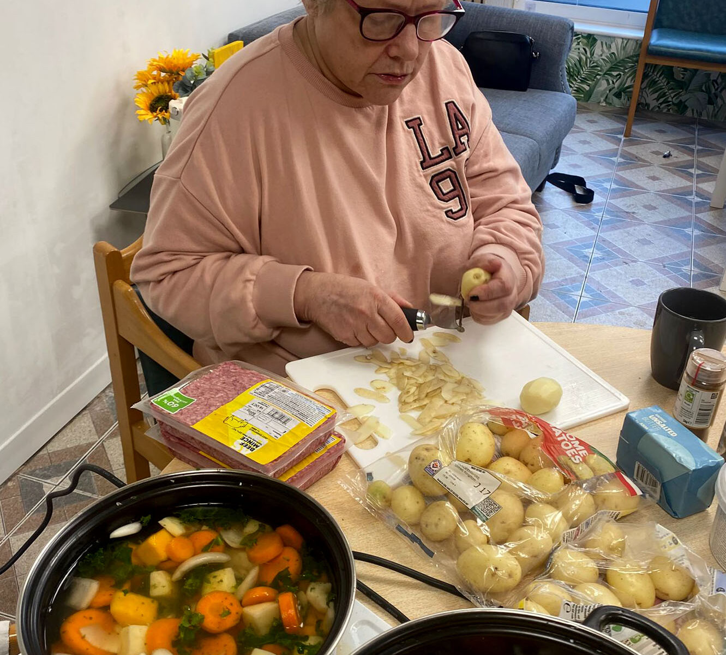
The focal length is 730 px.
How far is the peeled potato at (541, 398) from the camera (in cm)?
102.0
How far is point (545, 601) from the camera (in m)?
0.683
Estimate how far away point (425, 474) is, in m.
0.816
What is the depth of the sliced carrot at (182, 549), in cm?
70.2
